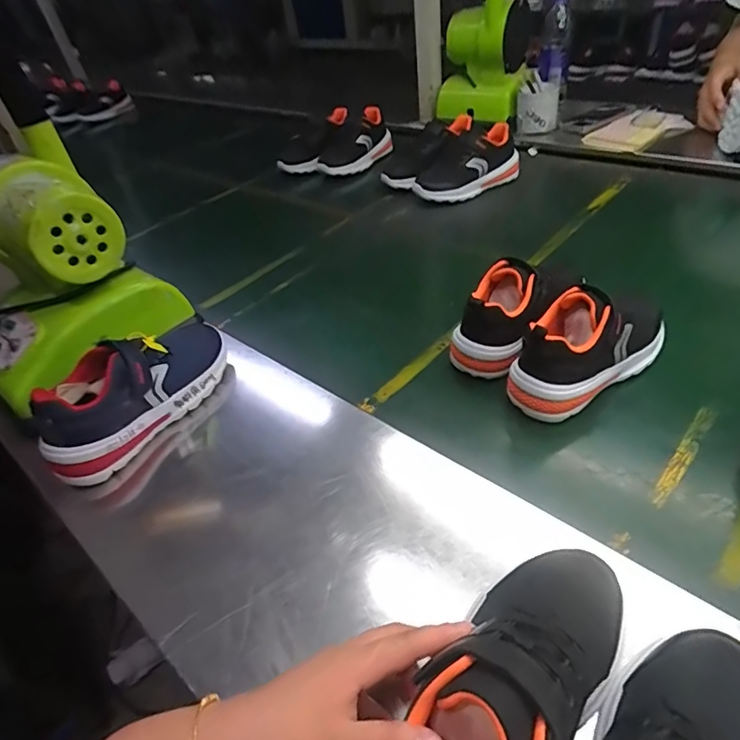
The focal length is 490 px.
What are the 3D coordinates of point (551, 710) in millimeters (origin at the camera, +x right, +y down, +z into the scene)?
(83, 157, 227)

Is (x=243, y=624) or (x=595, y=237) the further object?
(x=595, y=237)

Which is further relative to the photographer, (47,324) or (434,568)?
(47,324)

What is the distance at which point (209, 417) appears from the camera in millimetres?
572

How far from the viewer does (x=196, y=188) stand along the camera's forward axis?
1354mm

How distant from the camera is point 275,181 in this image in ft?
3.650

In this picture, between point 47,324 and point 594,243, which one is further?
point 594,243

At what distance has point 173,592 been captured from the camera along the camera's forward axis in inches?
15.61

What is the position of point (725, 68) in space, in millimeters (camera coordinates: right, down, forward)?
(674, -572, 936)

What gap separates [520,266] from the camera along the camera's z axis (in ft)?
1.867

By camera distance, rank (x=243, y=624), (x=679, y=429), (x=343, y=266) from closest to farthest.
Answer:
1. (x=243, y=624)
2. (x=343, y=266)
3. (x=679, y=429)

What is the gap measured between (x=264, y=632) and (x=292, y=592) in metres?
0.034

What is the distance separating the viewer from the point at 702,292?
3.873 ft

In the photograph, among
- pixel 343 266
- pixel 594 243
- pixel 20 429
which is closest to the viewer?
pixel 20 429

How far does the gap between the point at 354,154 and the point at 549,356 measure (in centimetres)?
80.7

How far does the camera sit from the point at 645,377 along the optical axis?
1.305m

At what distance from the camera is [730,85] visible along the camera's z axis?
924mm

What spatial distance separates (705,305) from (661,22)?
1.200 meters

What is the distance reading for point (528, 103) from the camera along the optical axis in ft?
3.519

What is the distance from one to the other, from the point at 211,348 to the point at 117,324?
0.379 ft

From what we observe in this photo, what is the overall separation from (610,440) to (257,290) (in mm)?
1073

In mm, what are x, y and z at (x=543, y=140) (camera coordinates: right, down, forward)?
(382, -505, 1085)

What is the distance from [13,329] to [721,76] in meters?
1.234
